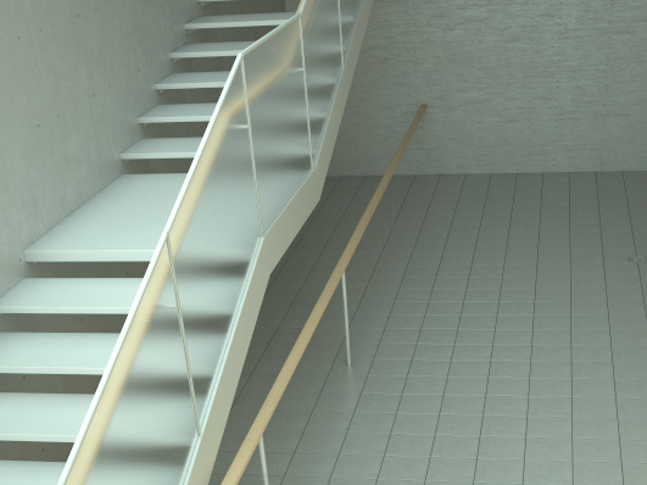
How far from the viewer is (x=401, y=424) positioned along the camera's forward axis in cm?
753

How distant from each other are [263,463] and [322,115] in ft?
10.5

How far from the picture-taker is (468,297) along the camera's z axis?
32.2 ft

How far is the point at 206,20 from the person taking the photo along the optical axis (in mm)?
10188

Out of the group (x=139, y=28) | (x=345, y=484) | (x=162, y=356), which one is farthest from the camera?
(x=139, y=28)

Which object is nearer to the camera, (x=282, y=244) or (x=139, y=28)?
(x=282, y=244)

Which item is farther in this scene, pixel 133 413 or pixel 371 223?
pixel 371 223

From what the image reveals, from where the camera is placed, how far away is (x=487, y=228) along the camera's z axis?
1173cm

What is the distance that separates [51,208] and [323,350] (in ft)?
8.87

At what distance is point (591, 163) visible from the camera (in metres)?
13.5

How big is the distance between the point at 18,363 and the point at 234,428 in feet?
7.17

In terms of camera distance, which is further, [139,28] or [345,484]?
[139,28]

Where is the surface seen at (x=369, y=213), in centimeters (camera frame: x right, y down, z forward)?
(41, -23, 954)

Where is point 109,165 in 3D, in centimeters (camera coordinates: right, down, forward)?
(-159, -53, 820)

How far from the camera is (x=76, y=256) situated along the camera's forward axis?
6.72 m

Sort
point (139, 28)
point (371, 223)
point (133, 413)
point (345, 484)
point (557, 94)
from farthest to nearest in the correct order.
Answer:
1. point (557, 94)
2. point (371, 223)
3. point (139, 28)
4. point (345, 484)
5. point (133, 413)

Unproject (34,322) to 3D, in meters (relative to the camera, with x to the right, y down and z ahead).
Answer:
(-1.86, 0.52, 6.85)

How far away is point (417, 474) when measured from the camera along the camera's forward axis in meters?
6.82

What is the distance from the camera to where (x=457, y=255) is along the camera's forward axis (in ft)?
36.0

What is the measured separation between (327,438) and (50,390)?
1.94 metres

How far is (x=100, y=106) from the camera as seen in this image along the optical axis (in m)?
8.12

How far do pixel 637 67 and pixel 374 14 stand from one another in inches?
125

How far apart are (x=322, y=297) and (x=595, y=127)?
22.5 feet
